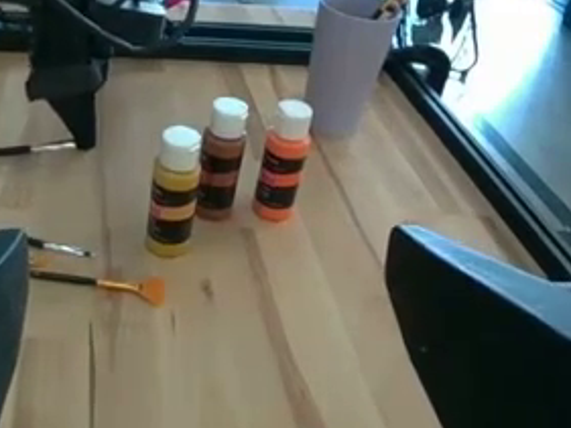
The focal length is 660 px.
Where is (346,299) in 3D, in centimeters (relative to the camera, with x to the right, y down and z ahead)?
(4.1, 6.1, 50.3)

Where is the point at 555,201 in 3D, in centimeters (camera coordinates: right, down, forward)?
(84.2, -4.8, 229.0)

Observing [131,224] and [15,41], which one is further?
[15,41]

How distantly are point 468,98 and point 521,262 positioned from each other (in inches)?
91.76

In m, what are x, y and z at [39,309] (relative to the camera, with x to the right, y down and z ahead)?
(-0.164, 0.065, 0.426)

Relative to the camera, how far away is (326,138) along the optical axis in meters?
0.677

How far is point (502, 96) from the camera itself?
2849 mm

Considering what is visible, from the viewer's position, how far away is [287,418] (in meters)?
0.410

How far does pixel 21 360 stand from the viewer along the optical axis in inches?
15.53

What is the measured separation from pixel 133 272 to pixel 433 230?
0.262 meters

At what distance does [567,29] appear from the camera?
3655mm

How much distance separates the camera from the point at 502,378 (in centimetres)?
9.0

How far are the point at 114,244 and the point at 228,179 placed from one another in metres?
0.102

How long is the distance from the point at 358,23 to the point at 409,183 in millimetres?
155

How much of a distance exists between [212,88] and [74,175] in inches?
8.85

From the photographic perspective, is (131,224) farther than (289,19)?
No

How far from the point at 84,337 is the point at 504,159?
222.3 cm

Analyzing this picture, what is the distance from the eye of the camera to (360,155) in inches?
26.16

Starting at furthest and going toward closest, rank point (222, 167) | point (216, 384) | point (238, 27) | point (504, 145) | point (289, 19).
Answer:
point (504, 145) → point (289, 19) → point (238, 27) → point (222, 167) → point (216, 384)

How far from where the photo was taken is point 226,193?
1.723 ft

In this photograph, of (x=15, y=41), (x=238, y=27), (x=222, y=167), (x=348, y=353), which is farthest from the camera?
(x=238, y=27)

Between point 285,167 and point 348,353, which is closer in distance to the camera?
point 348,353

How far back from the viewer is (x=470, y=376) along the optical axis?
0.097 m
